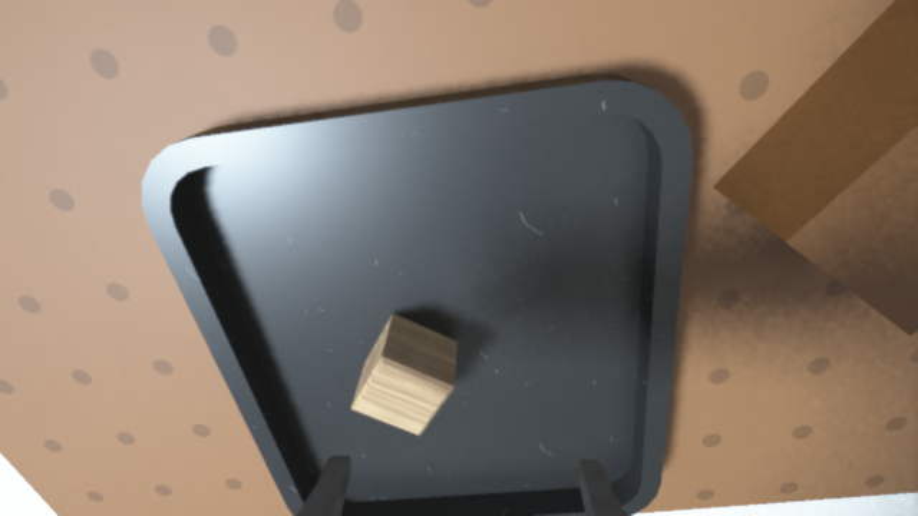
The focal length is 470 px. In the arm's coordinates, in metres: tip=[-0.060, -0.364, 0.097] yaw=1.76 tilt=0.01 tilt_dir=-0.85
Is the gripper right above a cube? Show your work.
Cube: pixel (406, 376)
Going straight down, the gripper lands at: (466, 325)
Error right in the image ≈ -0.018 m
Error up in the image ≈ -0.002 m
Image right, in the arm's axes = (cos(yaw), sin(yaw)) = (cos(1.76), sin(1.76)) = (-0.188, 0.982)
Image up, in the arm's axes = (-sin(yaw), cos(yaw)) = (-0.982, -0.188)
Move = error right · image right + error up · image up = -0.018 · (-0.188, 0.982) + (-0.002) · (-0.982, -0.188) = (0.005, -0.017) m
Goal = tip + move = (-0.060, -0.364) + (0.005, -0.017) = (-0.055, -0.381) m
Length of the move = √(0.005² + (-0.017)²) = 0.018 m
Lined up (within 0.02 m)? 0.018 < 0.02, so yes
